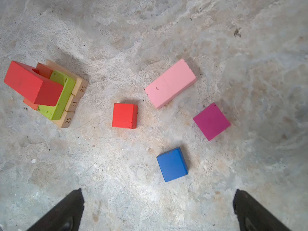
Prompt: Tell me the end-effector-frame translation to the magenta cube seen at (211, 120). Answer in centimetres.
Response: right by 6.3, up by 0.1, forward by 8.8

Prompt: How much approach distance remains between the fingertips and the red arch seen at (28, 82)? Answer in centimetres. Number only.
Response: 12.1

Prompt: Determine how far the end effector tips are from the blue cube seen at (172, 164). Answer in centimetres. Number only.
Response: 9.0

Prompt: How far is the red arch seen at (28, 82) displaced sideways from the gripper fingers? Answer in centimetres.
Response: left by 15.3

